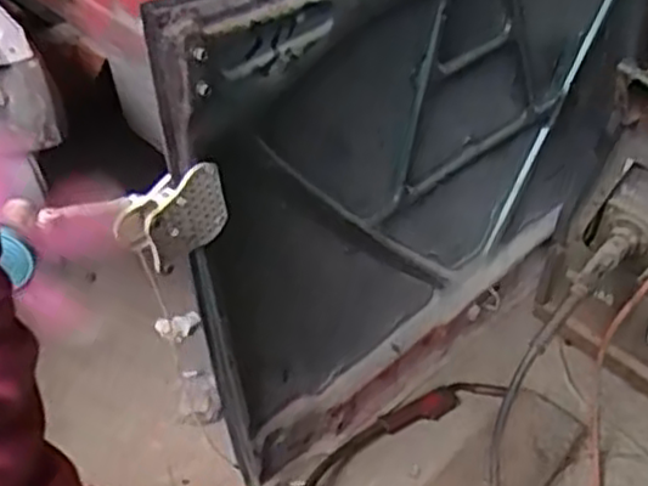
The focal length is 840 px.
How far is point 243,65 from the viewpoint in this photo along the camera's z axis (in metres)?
1.01

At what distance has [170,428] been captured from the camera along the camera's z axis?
5.478ft

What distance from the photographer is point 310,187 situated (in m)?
1.24

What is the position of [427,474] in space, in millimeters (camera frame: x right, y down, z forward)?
(185, 412, 1497)

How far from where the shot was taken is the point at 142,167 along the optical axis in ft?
5.07

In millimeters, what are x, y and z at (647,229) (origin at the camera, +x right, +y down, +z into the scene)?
(552, -24, 1411)

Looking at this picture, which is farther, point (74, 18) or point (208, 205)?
point (74, 18)

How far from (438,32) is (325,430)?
2.358ft

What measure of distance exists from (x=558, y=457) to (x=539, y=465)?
4.9 cm

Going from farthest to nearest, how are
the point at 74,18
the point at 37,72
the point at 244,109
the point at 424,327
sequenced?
the point at 424,327
the point at 74,18
the point at 37,72
the point at 244,109

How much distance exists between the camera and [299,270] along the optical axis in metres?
1.31

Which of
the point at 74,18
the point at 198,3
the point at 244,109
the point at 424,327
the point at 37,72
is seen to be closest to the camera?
the point at 198,3

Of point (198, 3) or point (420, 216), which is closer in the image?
point (198, 3)

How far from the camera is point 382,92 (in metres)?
1.27

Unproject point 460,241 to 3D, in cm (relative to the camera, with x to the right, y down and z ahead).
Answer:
(26.4, -0.4, 161.7)

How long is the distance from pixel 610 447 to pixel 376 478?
451mm

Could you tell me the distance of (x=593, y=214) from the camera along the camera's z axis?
1.46 meters

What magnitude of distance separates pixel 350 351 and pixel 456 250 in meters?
0.30

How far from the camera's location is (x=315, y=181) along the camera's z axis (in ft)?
4.06

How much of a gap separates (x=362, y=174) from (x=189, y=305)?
0.50 metres

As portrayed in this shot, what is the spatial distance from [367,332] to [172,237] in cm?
58.1

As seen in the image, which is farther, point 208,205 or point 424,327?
point 424,327

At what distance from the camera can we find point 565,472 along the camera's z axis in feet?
4.97
